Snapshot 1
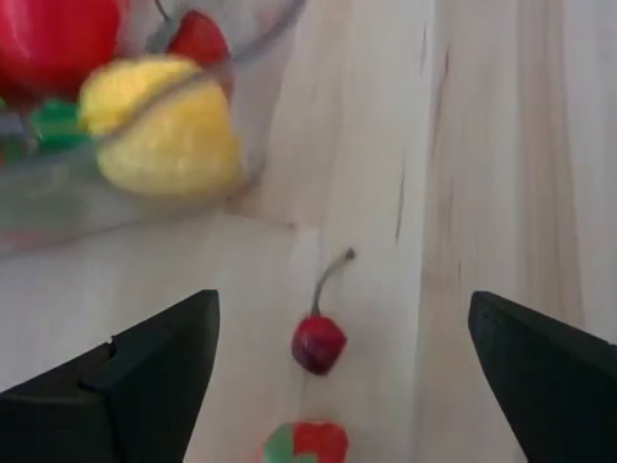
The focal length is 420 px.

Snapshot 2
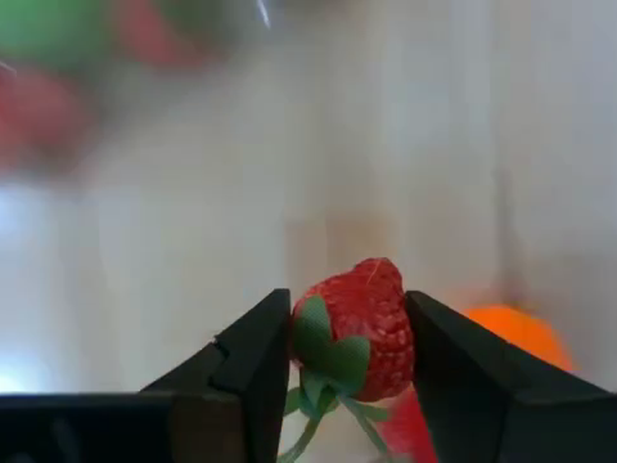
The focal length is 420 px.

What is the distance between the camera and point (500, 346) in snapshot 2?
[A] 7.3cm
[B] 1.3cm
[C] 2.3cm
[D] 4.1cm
A
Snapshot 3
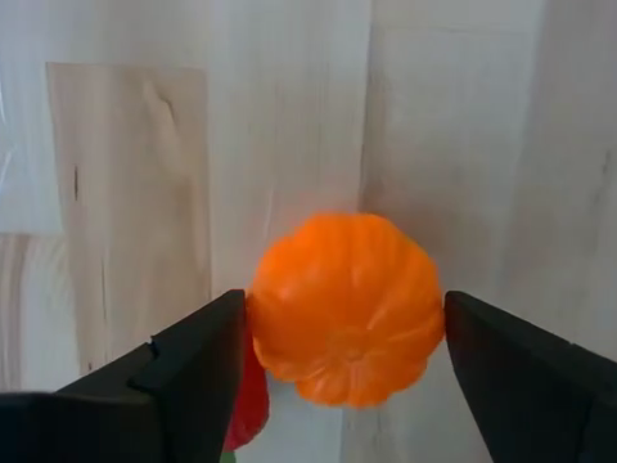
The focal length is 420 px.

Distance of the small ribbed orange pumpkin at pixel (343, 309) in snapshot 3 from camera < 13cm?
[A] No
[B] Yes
B
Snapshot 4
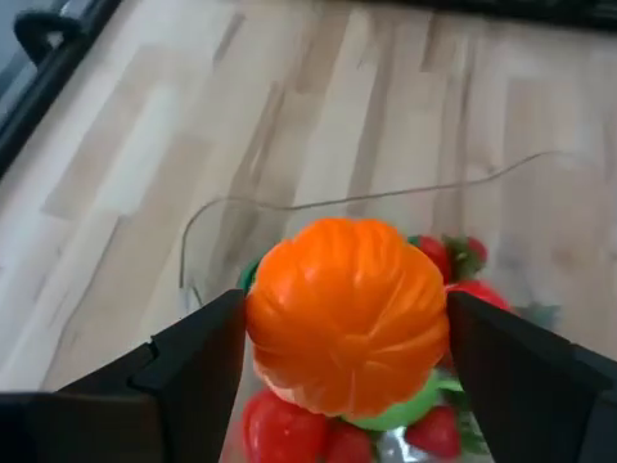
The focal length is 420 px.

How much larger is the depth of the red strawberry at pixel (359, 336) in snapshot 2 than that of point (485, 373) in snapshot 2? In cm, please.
2.1cm
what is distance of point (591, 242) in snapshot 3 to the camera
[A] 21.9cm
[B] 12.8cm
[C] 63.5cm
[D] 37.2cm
B
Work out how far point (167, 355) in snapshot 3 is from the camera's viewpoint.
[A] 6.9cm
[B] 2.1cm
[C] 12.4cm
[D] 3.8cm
A
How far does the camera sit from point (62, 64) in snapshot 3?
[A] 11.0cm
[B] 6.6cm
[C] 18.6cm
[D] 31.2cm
A
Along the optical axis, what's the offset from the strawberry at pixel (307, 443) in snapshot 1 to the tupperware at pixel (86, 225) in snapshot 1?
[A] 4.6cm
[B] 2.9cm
B
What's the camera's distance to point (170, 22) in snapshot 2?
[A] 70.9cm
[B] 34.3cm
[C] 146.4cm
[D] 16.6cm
D
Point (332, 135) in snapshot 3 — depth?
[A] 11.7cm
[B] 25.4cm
A
